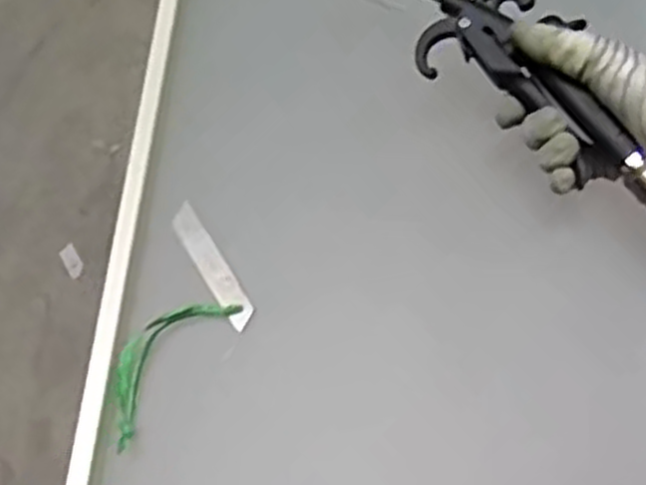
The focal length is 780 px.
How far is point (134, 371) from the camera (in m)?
0.506
